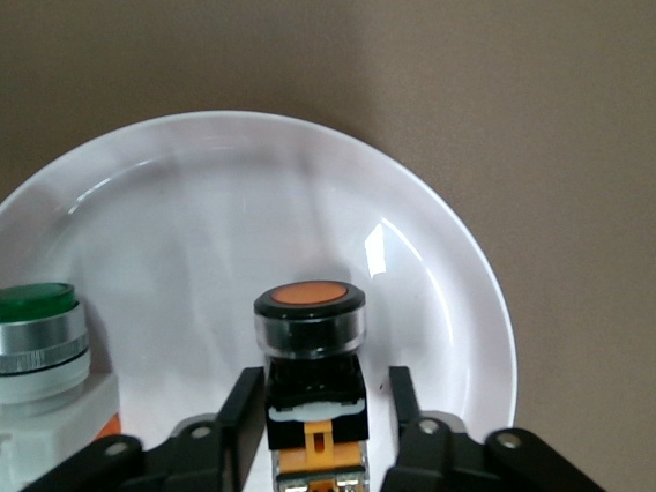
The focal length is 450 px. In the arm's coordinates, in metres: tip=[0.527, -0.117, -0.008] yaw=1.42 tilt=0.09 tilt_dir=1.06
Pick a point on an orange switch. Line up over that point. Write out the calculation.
Orange switch: at (312, 347)
Where the gripper would land: (325, 389)
Gap right in the image ≈ -0.005 m
Gap up in the image ≈ 0.032 m
Image right, in the arm's axes = (cos(yaw), sin(yaw)) = (cos(1.42), sin(1.42)) = (0.150, 0.989)
Image up, in the arm's axes = (-sin(yaw), cos(yaw)) = (-0.989, 0.150)
Move = gap right × image right + gap up × image up = -0.005 × (0.150, 0.989) + 0.032 × (-0.989, 0.150) = (-0.032, 0.000) m
Goal = tip + move = (0.527, -0.117) + (-0.032, 0.000) = (0.495, -0.117) m
Distance to move = √((-0.032)² + 0.000²) = 0.032 m
Lined up before moving (within 0.02 m)? 0.032 ≥ 0.02, so no
